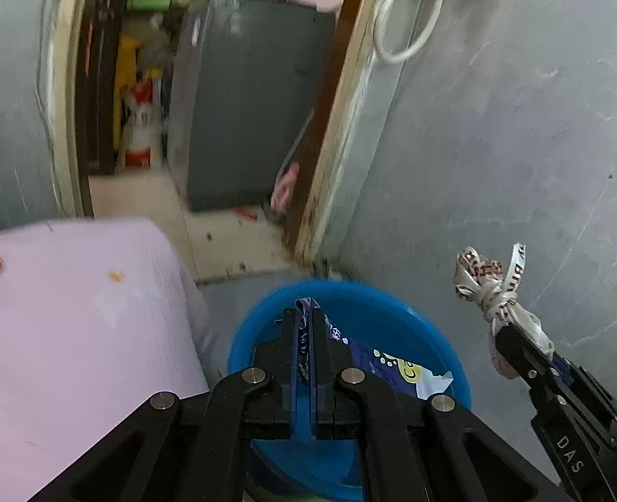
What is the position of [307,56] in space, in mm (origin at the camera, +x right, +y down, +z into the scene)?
(-1, -708, 905)

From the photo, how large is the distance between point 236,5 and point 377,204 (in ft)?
2.573

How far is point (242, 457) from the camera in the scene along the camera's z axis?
5.4cm

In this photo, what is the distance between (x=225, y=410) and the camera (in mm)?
63

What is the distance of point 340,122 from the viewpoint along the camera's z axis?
74.3 cm

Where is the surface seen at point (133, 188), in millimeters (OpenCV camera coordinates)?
(-808, -283, 1161)

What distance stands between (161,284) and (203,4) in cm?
97.2

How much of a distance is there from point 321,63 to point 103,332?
1119 mm

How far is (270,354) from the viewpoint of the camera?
9.3 cm

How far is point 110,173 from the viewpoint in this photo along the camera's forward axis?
117.9cm

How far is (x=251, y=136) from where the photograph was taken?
3.335 feet

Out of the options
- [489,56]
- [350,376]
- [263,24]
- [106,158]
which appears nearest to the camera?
[350,376]

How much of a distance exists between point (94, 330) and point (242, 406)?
13.9 centimetres

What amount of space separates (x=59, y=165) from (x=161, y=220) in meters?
0.593

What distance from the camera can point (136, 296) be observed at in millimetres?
176

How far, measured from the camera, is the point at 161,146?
1325 mm

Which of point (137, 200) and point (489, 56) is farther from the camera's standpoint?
point (137, 200)

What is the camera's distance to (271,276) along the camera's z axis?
95.7cm

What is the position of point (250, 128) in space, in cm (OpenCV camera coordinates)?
(-21.2, -44.7, 99.2)

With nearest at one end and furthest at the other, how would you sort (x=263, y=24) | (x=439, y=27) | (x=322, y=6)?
1. (x=439, y=27)
2. (x=263, y=24)
3. (x=322, y=6)

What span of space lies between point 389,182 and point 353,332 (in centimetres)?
53.1

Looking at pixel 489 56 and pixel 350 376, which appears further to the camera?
pixel 489 56

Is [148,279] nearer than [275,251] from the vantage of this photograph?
Yes
